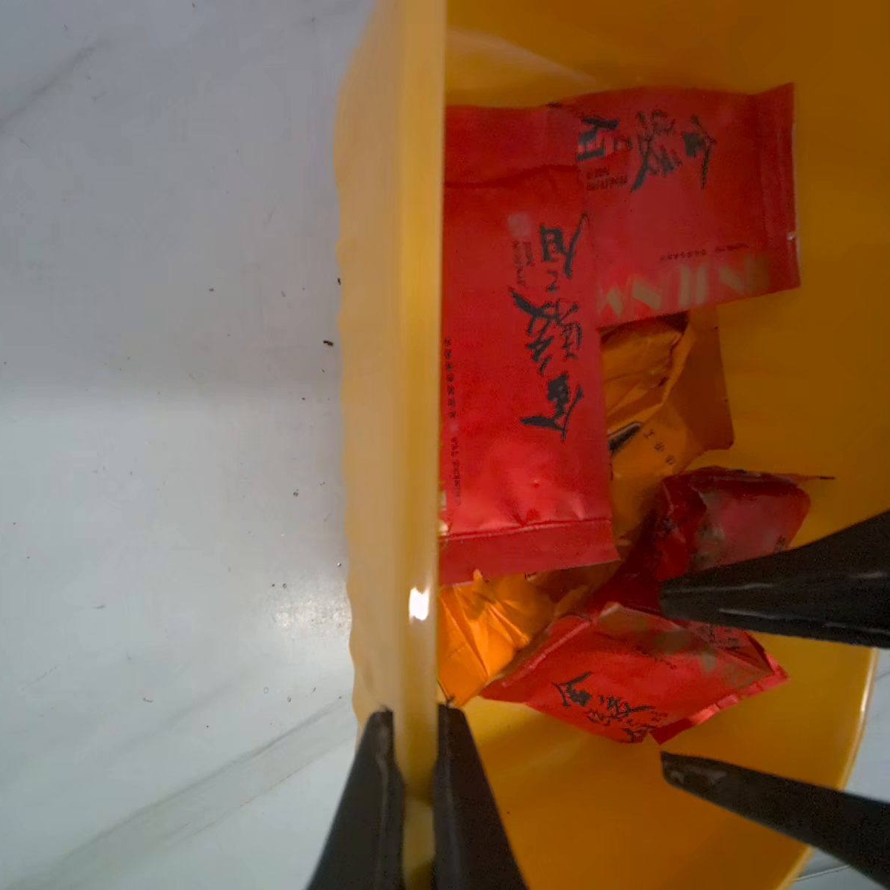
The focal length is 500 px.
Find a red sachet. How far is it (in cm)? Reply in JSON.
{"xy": [523, 394], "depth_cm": 13.0}
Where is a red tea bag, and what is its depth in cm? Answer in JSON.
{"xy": [631, 675], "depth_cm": 15.3}
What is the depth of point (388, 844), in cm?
5.9
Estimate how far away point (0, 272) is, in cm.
16.5
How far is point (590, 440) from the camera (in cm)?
13.4
